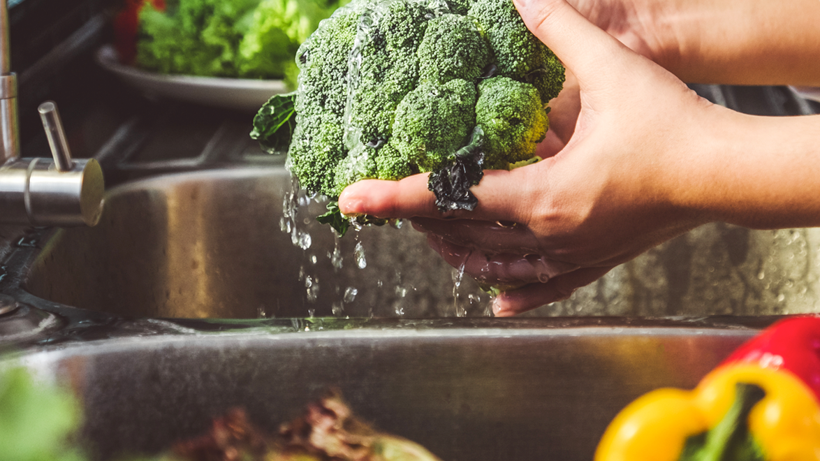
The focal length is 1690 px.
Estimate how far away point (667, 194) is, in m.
0.81
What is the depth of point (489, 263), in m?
0.88
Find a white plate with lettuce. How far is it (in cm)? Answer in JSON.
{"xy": [238, 5], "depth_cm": 116.3}
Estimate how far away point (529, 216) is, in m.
0.83
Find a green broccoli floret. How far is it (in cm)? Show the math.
Position in the image: (414, 92)
Edge pixels: (252, 134), (551, 53)
Size in the image = √((551 - 252)² + (134 - 53)²) = 310 px
Real size ≈ 15.4 cm
Depth = focal length × real size / size in the image = 1690 × 15.4 / 310 = 84.0 cm
